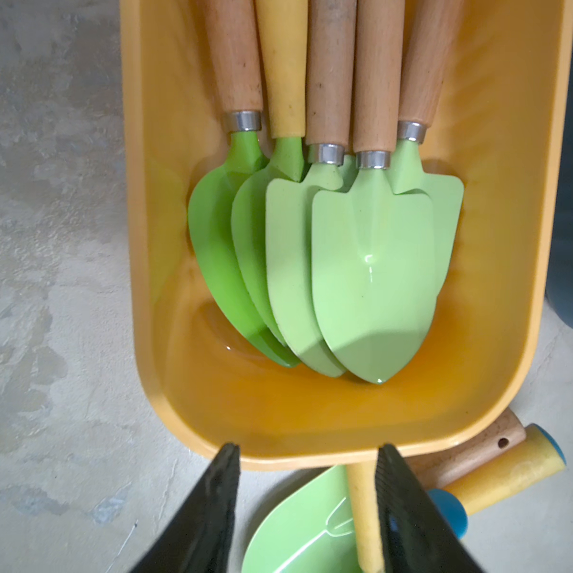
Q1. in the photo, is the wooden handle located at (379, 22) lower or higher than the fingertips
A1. Higher

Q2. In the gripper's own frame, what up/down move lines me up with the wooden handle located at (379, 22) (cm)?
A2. Up by 11.9 cm

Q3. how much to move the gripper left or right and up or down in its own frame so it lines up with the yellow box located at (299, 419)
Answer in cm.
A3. Left by 0.9 cm, then down by 3.2 cm

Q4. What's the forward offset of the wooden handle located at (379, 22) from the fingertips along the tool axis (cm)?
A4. 10.9 cm

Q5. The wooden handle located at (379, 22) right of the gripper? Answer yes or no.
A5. Yes

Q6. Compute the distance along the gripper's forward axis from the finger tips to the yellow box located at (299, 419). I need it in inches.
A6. 1.7 in

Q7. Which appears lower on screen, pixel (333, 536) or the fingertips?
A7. Pixel (333, 536)

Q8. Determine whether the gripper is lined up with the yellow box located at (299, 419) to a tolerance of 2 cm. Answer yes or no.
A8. No

